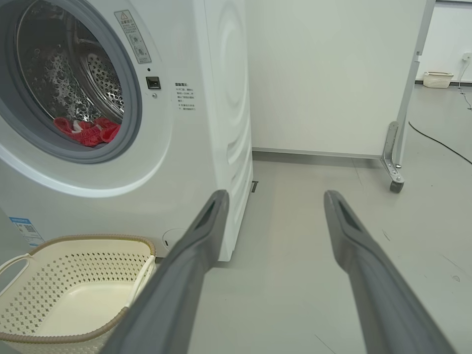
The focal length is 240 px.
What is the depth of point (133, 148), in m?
0.488
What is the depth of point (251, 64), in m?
0.917
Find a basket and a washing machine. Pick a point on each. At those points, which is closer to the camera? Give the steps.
Basket: pixel (437, 79), depth ≈ 274.3 cm
Washing machine: pixel (100, 82), depth ≈ 66.7 cm
Comparison: 66.7 < 274.3
Answer: washing machine
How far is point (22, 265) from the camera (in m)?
0.491
